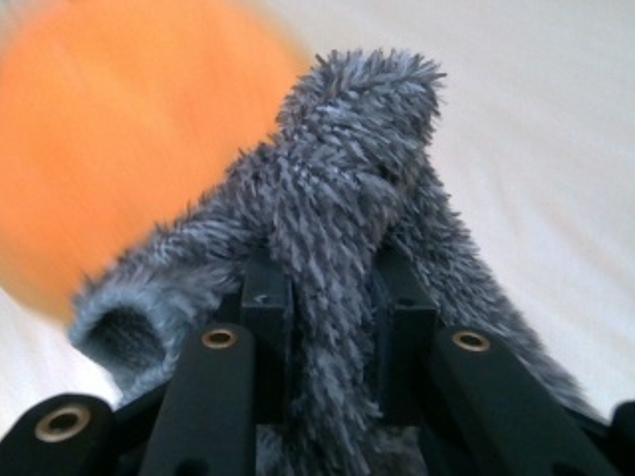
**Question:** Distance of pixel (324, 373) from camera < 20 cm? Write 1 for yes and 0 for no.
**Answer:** 1

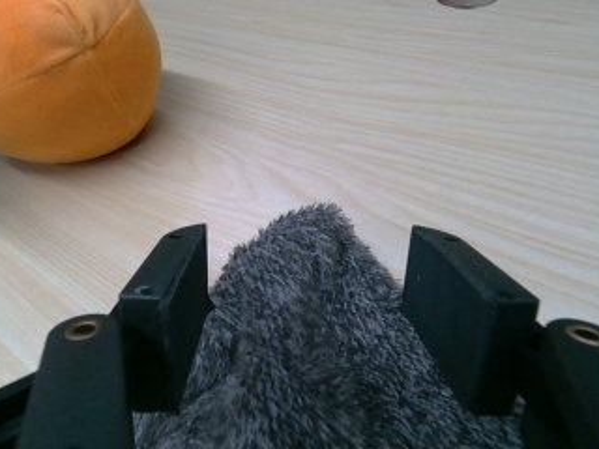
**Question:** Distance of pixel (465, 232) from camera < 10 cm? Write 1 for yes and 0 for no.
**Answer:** 0

